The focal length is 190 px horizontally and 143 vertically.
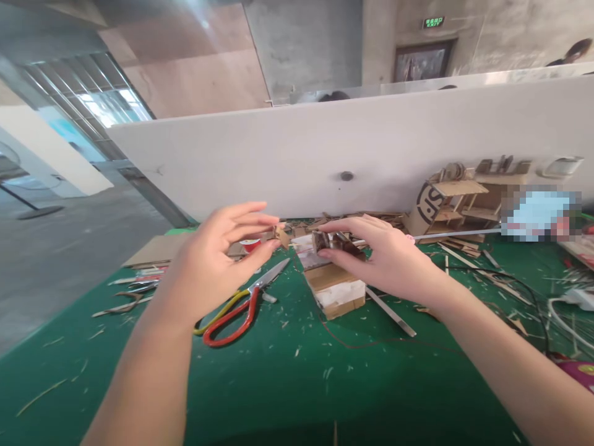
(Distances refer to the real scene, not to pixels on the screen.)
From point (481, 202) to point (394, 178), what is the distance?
8.85 inches

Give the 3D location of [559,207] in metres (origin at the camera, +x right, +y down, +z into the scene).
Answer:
(0.678, -0.055, 0.402)

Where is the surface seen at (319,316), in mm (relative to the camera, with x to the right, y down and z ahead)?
(41, 223, 351)

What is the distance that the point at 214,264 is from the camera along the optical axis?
0.166 m

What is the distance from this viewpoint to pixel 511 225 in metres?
0.405

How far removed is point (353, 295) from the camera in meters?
0.295

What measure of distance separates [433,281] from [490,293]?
31.6 cm

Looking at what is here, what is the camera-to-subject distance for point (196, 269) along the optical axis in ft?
0.527

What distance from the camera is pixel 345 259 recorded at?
0.182 meters

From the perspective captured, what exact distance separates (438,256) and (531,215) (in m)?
0.292

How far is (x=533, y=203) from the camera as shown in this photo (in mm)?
404

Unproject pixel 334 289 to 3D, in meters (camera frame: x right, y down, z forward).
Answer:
(0.053, 0.123, 0.266)

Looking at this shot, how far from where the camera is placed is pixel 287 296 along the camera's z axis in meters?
0.407

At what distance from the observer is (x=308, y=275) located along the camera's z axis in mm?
224

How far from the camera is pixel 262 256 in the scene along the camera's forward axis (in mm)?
191

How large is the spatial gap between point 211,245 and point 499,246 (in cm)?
60.0

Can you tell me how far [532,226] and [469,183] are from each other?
286 mm

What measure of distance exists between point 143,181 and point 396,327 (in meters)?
0.775
